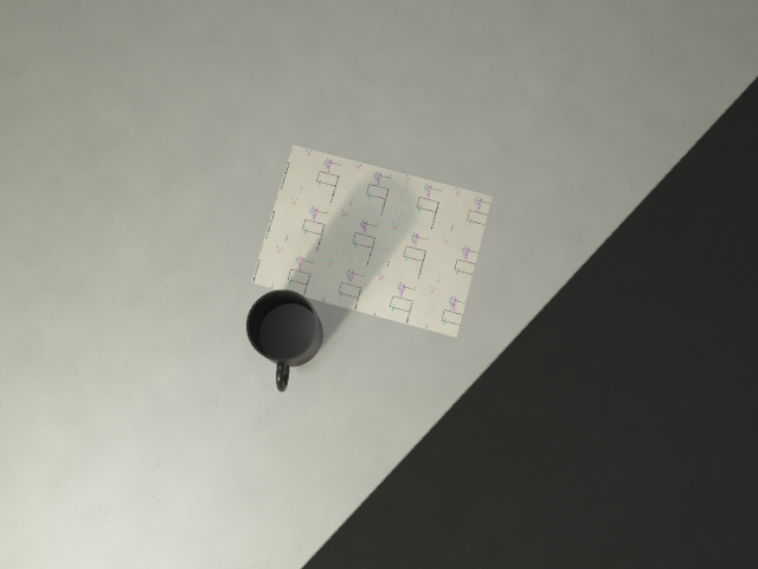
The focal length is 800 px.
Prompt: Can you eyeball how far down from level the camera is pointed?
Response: 80°

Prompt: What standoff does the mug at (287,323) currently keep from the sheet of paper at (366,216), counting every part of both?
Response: 0.010 metres

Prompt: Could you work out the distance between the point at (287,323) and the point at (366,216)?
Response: 0.188 metres

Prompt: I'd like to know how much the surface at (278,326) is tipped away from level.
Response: 0°

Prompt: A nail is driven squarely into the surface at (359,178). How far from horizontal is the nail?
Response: 90°

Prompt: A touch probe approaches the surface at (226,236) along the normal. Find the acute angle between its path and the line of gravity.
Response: 0°

